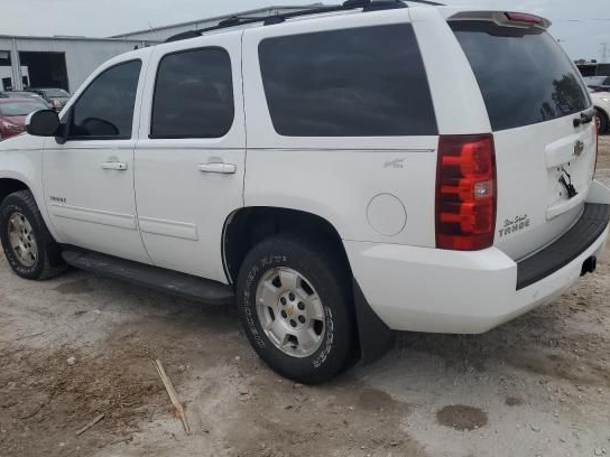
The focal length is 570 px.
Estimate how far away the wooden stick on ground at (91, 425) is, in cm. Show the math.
Edges: (76, 435), (105, 413)
Real size ≈ 18.8 cm
Size in pixels = √((105 - 76)² + (435 - 413)²) = 36 px
Depth = focal length × real size / size in pixels = 570 × 18.8 / 36 = 297.7 cm
